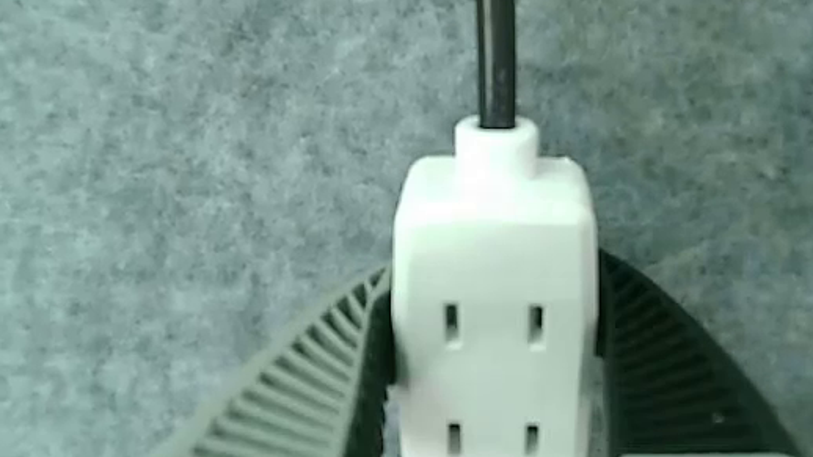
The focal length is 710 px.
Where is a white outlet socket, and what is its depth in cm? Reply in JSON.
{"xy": [495, 343], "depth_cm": 10.4}
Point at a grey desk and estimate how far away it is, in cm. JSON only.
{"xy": [190, 11], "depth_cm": 13.2}
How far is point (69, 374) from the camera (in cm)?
13.7
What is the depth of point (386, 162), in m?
0.137
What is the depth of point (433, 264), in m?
0.100
